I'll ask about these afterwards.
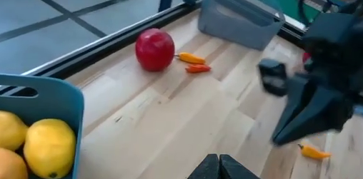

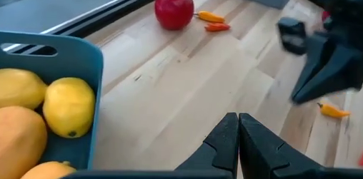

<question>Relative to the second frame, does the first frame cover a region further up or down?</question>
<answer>Up</answer>
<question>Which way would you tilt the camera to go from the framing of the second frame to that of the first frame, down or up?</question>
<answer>Up</answer>
